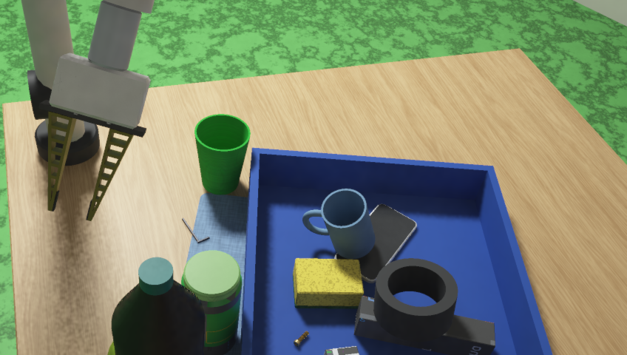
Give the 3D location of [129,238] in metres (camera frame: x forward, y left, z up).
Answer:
(0.987, 0.276, -0.091)

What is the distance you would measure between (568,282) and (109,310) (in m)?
0.694

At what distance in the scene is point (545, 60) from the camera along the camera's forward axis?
277.3 centimetres

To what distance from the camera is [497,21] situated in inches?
115.87

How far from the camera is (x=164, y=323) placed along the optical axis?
1.955ft

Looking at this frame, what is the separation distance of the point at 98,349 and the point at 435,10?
2440mm

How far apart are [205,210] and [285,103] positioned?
31.2 centimetres

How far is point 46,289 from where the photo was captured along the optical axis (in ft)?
2.977

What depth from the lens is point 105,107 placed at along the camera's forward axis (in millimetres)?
682

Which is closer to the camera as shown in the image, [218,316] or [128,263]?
[218,316]

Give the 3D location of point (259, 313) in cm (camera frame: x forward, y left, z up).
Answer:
(92.3, 7.5, -19.0)

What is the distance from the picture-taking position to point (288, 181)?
3.579 ft

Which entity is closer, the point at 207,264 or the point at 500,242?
the point at 207,264

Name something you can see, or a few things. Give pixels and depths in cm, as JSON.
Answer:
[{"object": "cup", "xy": [220, 162], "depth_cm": 100.5}]

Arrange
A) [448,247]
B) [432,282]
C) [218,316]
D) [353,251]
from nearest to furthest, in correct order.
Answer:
[218,316] < [432,282] < [353,251] < [448,247]

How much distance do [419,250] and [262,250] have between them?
249mm

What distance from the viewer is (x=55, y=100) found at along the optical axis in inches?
26.54

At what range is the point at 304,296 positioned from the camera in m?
0.916
